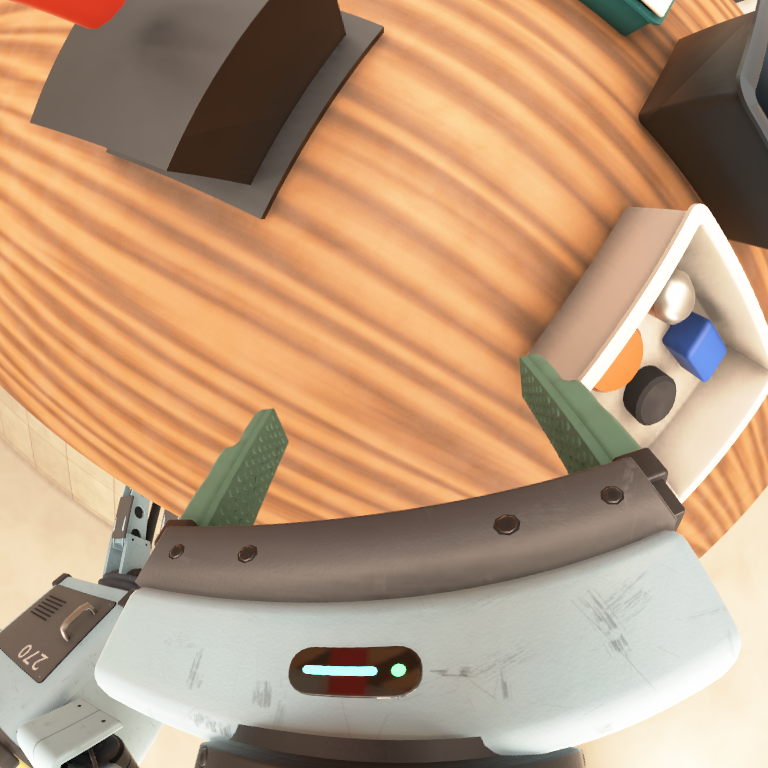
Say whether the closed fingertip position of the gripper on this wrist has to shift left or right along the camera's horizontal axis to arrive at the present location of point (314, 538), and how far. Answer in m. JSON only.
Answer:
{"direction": "left", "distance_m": 0.019}

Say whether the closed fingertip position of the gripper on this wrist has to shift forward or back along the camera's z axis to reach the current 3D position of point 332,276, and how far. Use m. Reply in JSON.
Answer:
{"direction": "forward", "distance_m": 0.106}

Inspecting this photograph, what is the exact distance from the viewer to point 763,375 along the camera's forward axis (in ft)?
0.653

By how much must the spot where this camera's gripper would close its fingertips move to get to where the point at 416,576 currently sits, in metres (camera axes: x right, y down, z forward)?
(0.000, 0.023, -0.102)

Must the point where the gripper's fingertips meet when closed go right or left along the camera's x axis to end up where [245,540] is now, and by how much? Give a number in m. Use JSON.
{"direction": "left", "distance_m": 0.035}

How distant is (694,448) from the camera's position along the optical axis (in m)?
0.258

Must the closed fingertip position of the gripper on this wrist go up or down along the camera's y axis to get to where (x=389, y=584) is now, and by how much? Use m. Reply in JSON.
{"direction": "down", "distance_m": 0.024}

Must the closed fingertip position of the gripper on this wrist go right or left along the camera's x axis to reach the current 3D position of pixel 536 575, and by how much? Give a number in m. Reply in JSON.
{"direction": "right", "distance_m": 0.018}

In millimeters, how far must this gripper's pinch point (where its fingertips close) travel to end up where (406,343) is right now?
137

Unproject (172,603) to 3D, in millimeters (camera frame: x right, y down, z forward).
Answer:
(-41, 43, 50)

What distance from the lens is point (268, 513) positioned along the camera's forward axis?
376mm

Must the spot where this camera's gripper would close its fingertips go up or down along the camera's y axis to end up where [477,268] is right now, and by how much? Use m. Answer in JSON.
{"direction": "up", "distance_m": 0.097}

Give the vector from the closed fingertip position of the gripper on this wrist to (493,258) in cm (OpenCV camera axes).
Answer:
(7.9, -10.5, 9.7)

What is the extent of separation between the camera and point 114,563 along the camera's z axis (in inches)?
25.09

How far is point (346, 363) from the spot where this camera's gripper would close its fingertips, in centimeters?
14.5

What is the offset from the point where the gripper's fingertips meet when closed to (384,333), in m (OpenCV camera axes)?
(-0.005, -0.049, 0.126)

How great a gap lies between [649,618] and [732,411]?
0.374m

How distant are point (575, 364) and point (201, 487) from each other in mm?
229

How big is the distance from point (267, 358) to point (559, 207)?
27.4 cm

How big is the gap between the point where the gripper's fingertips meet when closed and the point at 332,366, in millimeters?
150
